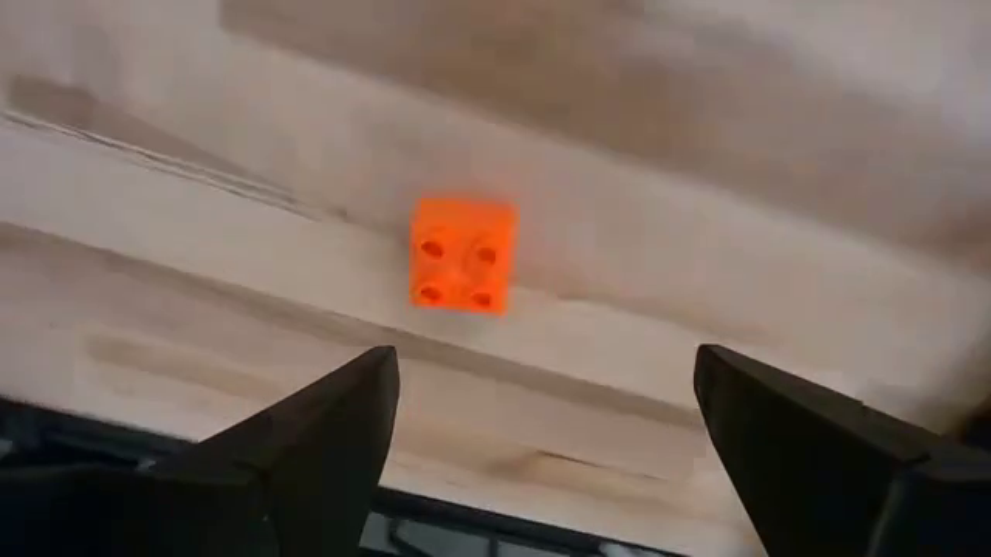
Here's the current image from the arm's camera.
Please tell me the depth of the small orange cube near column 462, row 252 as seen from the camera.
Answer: Approximately 147 millimeters.
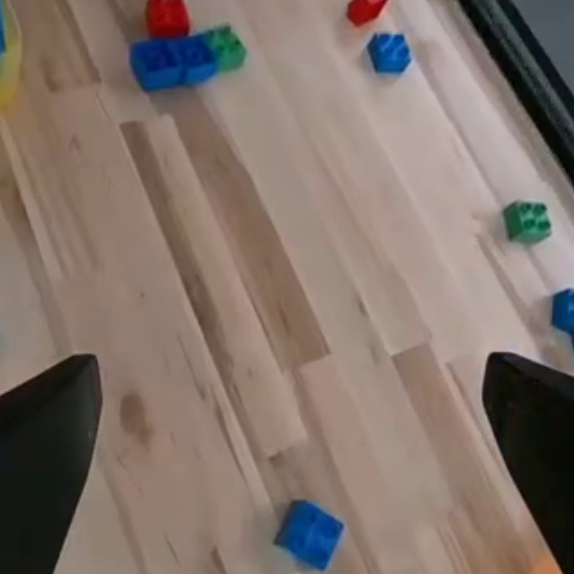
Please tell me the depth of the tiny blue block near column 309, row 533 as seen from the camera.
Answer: Approximately 369 millimeters.
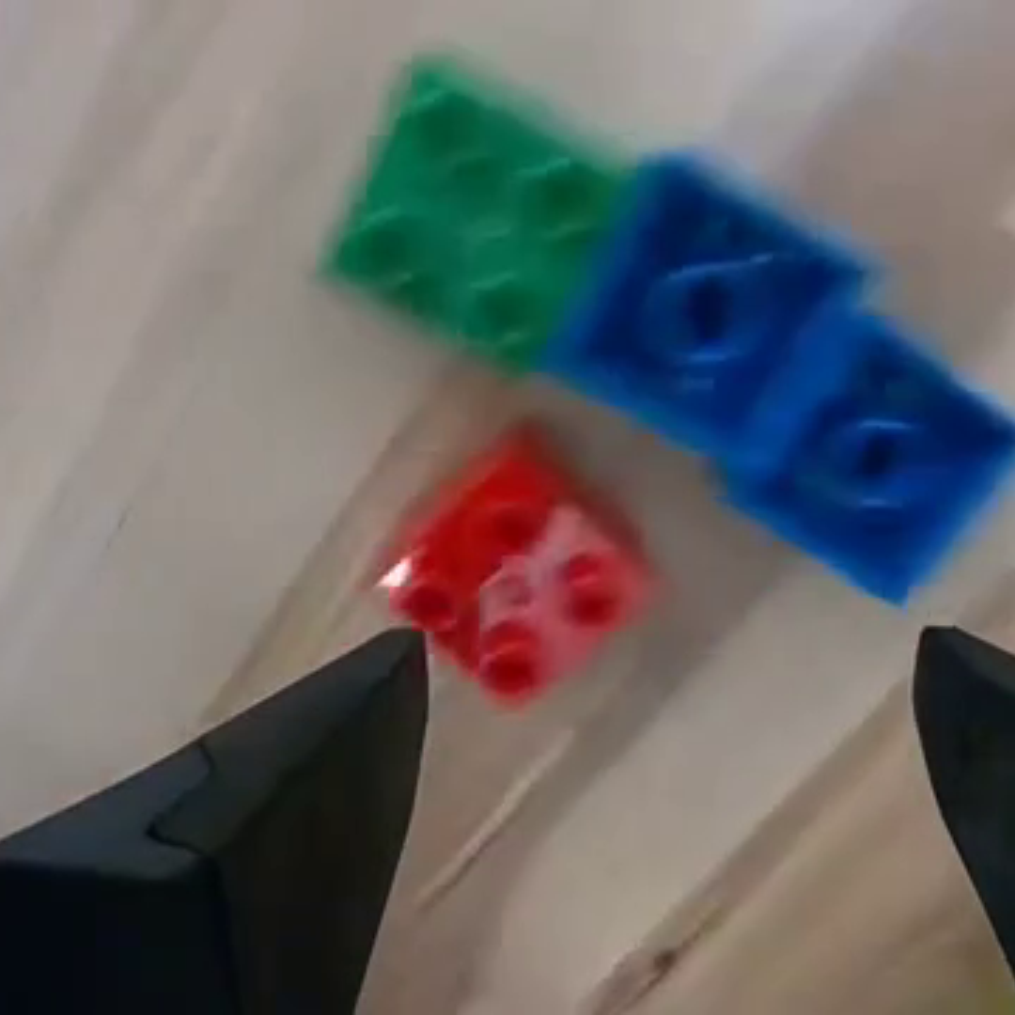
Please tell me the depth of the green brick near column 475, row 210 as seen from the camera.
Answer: Approximately 116 millimeters.
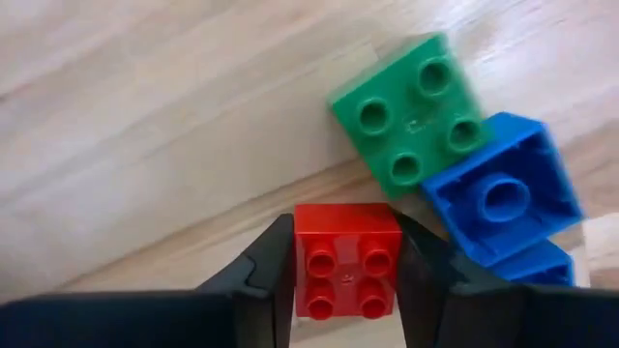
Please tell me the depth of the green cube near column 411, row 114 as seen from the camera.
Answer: Approximately 80 millimeters.
